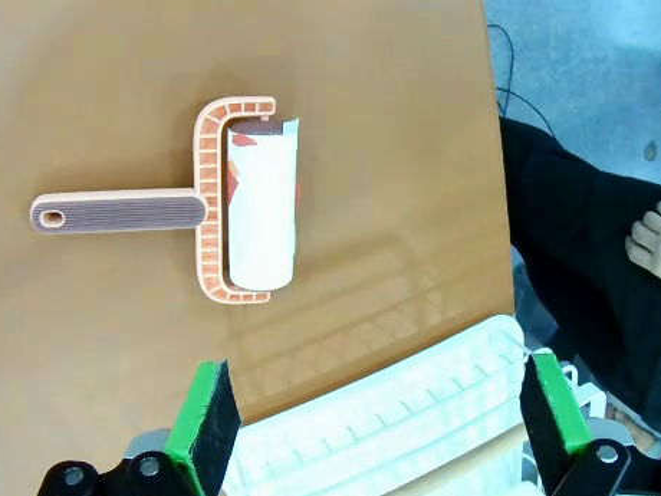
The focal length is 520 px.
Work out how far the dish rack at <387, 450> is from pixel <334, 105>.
Roughly 0.275 metres in a straight line.
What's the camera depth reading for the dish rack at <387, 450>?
It's roughly 0.409 metres from the lens.
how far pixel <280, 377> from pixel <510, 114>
Around 1.212 metres.
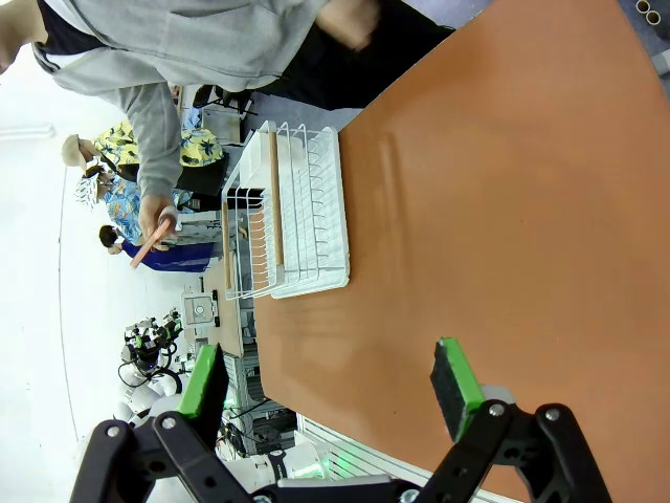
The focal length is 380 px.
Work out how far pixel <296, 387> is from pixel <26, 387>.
Roughly 3.101 metres in a straight line.
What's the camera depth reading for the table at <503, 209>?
It's roughly 0.405 metres from the lens.
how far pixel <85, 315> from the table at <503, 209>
Around 3.430 metres.
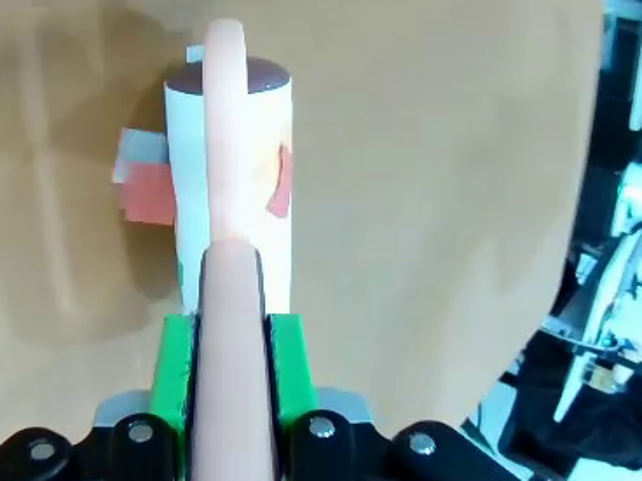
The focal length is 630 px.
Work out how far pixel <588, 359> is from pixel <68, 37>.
Roughly 2.022 metres in a straight line.
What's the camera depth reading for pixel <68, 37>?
It's roughly 0.177 metres from the lens.
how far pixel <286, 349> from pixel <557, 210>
Around 0.649 metres.
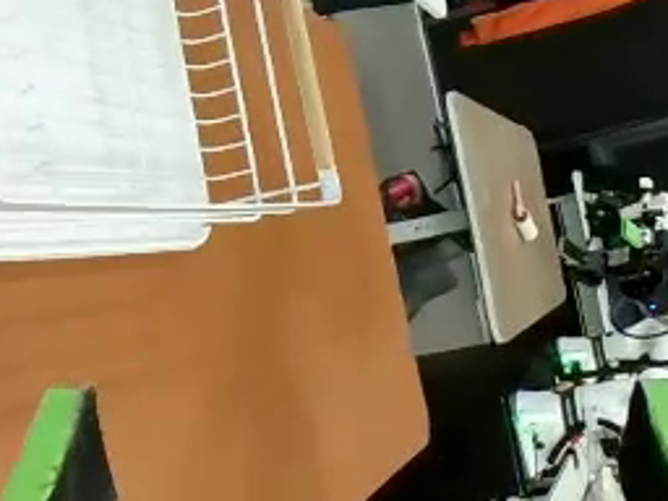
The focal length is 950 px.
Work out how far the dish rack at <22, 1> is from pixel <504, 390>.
Roughly 1.698 metres in a straight line.
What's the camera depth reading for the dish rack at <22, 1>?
It's roughly 0.626 metres from the lens.
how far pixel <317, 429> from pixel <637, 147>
Around 4.028 metres.
